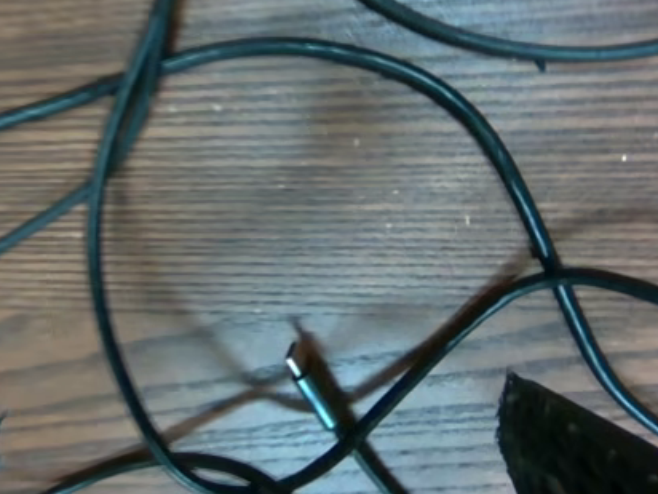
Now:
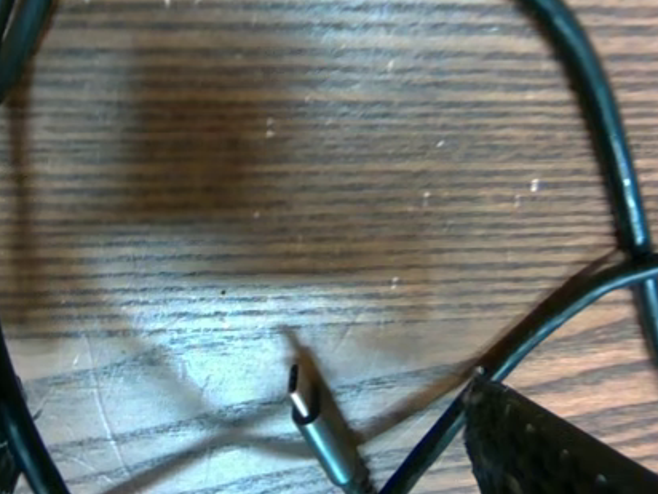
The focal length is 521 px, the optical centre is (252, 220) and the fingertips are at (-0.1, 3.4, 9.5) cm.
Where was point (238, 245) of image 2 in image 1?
[265, 256]
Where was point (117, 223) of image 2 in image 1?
[189, 240]
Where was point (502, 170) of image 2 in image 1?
[442, 209]
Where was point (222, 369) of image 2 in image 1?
[256, 341]
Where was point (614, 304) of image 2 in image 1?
[543, 310]
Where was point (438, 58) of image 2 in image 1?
[388, 137]
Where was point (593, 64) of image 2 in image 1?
[494, 138]
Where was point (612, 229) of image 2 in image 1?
[530, 252]
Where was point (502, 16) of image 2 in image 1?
[429, 110]
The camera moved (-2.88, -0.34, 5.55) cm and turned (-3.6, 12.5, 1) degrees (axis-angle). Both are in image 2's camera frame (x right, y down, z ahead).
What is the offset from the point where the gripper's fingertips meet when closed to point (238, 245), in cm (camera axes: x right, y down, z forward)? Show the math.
In image 1: (265, 256)
Lens distortion: small
With the camera's turn undone = (265, 256) rotated by (3.6, -12.5, -1) degrees = (150, 224)
Disparity in x = 150 - 238 = -88 px
Pixels from centre = 150 - 252 = -102 px
Depth = (focal length * move right - pixels from centre * move ahead) / disparity = (521 * (-2.88) - (-102) * 5.55) / (-88) = (-1500.48 - (-566.1)) / (-88) = -934.38 / (-88) = 10.6 cm
Right of the camera = (x - centre x) * depth / focal length = (238 - 252) * 10.6 / 521 = -0.3 cm
Down from the camera = (y - centre y) * depth / focal length = (245 - 220) * 10.6 / 521 = 0.5 cm
From the fingertips = (right, down, depth) - fingertips = (-0.3, 0.5, 10.6) - (-0.1, 3.4, 9.5) = (-0.2, -2.9, 1.1) cm
Between the fingers? no
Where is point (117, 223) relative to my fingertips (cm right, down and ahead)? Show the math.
In image 1: (189, 240)
Lens distortion: small
With the camera's turn undone = (189, 240) rotated by (3.6, -12.5, -1) degrees = (69, 209)
Disparity in x = 69 - 117 = -48 px
Pixels from centre = 69 - 252 = -183 px
Depth = (focal length * move right - pixels from centre * move ahead) / disparity = (521 * (-2.88) - (-183) * 5.55) / (-48) = (-1500.48 - (-1015.65)) / (-48) = -484.83 / (-48) = 10.1 cm
Right of the camera = (x - centre x) * depth / focal length = (117 - 252) * 10.1 / 521 = -2.6 cm
Down from the camera = (y - centre y) * depth / focal length = (223 - 220) * 10.1 / 521 = 0.1 cm
From the fingertips = (right, down, depth) - fingertips = (-2.6, 0.1, 10.1) - (-0.1, 3.4, 9.5) = (-2.5, -3.3, 0.6) cm
Between the fingers? no
